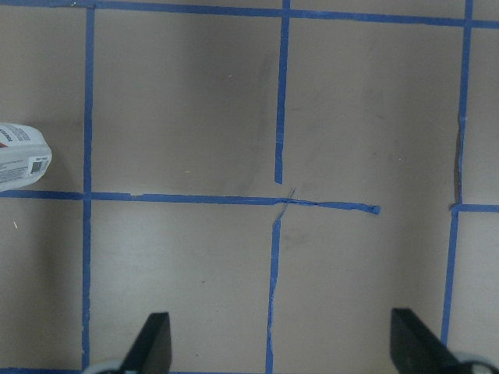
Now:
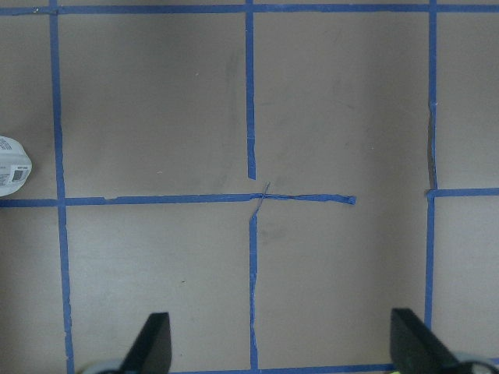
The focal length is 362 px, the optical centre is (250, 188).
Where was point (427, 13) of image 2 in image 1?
[462, 28]
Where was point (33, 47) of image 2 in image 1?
[68, 40]
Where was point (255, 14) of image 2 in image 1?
[291, 19]
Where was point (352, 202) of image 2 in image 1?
[377, 212]
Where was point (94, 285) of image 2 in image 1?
[115, 281]
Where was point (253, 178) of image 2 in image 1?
[280, 182]
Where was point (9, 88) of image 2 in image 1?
[42, 79]
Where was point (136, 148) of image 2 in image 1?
[165, 146]
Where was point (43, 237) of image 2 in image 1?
[66, 230]
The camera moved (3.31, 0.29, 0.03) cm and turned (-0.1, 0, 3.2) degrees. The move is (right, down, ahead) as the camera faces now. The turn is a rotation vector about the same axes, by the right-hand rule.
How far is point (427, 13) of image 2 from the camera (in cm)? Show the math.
In image 1: (462, 28)
Lens distortion: small
Without the rotation = (462, 28) rotated by (0.1, 0, -3.2) degrees = (453, 16)
Disparity in x = 453 - 427 = 26 px
Pixels from centre = 453 - 250 = 203 px
Depth = (focal length · move right - pixels from centre · move ahead) / disparity = (362 · 3.31 - 203 · 0.03) / 26 = (1198.22 - 6.09) / 26 = 1192.13 / 26 = 45.9 cm
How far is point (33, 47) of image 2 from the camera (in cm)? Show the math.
In image 1: (68, 40)
Lens distortion: small
Without the rotation = (68, 40) rotated by (0.1, 0, -3.2) degrees = (60, 50)
Disparity in x = 60 - 33 = 27 px
Pixels from centre = 60 - 250 = -190 px
Depth = (focal length · move right - pixels from centre · move ahead) / disparity = (362 · 3.31 - (-190) · 0.03) / 27 = (1198.22 - (-5.7)) / 27 = 1203.92 / 27 = 44.6 cm
